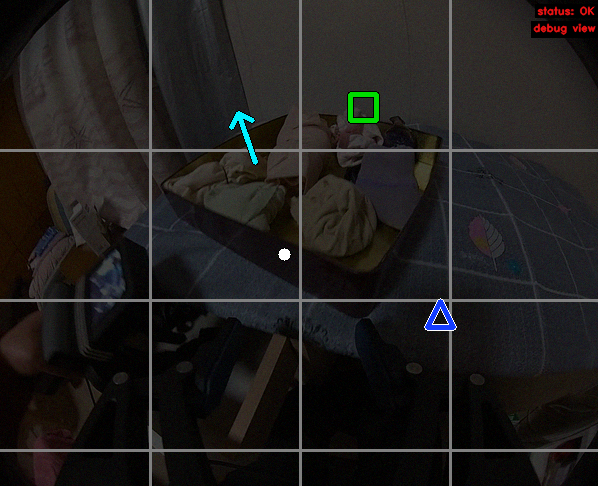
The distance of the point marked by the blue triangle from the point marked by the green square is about 51.9 centimeters.
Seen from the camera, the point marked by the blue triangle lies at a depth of 14.4 centimeters.
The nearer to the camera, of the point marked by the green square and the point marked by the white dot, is the point marked by the white dot.
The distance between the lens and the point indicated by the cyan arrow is 53.8 centimeters.
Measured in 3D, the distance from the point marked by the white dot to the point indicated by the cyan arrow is 59.0 centimeters.
